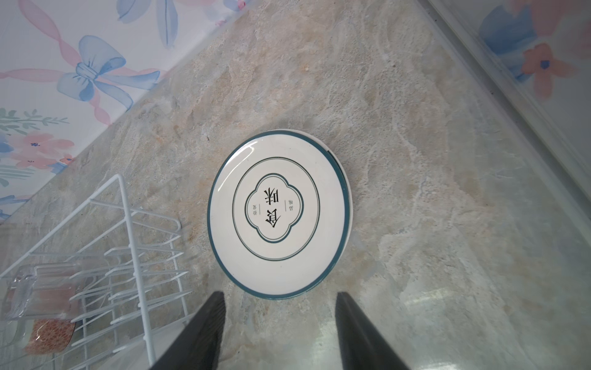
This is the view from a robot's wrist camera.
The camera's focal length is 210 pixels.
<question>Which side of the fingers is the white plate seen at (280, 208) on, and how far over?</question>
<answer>Estimate: 0.3 cm right.</answer>
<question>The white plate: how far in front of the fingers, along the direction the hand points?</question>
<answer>Around 14.7 cm to go.</answer>
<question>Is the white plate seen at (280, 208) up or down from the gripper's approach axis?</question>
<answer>It's down in the gripper's frame.</answer>
